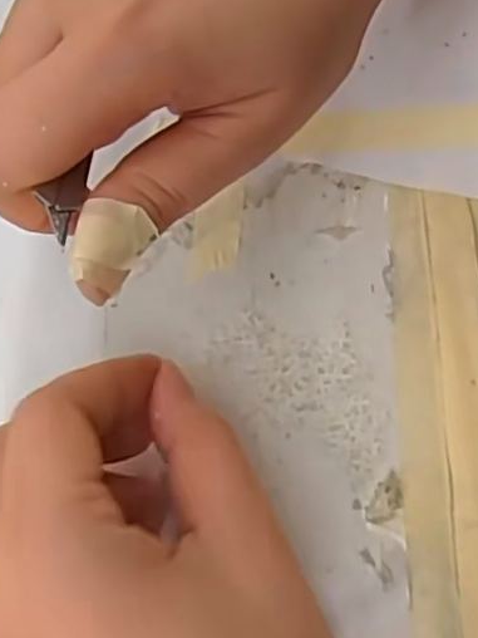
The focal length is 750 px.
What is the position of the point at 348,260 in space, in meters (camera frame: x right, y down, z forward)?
(0.035, -0.019, 0.238)

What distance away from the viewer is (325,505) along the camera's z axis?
0.225 m

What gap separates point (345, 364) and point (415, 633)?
0.070 m

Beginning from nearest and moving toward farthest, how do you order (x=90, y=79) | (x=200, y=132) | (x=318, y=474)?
1. (x=90, y=79)
2. (x=200, y=132)
3. (x=318, y=474)

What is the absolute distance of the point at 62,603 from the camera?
0.147 metres

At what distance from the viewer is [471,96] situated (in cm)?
24.6

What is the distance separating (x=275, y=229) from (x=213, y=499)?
0.298ft

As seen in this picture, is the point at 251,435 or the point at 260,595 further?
the point at 251,435

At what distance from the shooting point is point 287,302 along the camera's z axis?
0.773 feet

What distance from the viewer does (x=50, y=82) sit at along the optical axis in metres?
0.148

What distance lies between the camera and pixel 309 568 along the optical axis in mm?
222

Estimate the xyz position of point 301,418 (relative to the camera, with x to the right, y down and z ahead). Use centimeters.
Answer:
(1.8, 2.7, 22.8)

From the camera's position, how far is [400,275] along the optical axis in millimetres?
235

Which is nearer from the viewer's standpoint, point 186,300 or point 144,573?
point 144,573

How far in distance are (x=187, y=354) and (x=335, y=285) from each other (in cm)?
5.0

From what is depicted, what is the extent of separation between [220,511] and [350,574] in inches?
2.29

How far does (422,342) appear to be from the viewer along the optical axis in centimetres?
22.7

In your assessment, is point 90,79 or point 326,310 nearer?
point 90,79

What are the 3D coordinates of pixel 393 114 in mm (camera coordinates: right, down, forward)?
(52, -68, 243)

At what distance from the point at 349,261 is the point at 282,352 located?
3.6cm

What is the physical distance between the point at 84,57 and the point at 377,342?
0.416ft

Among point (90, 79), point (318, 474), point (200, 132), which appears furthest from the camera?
point (318, 474)

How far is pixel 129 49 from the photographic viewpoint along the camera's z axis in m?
0.147
